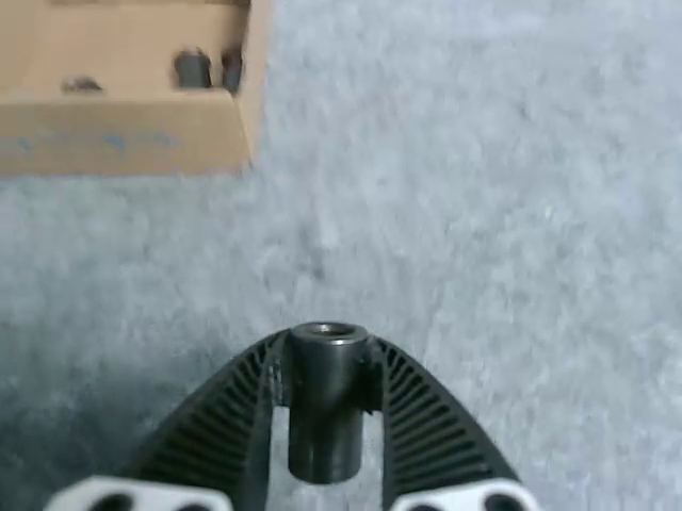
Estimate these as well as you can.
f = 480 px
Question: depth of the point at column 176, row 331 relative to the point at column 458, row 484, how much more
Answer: 131mm

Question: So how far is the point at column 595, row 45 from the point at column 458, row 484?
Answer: 327mm

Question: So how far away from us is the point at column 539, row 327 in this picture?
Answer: 210mm

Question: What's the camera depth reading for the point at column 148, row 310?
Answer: 212mm

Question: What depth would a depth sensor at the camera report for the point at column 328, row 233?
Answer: 235mm

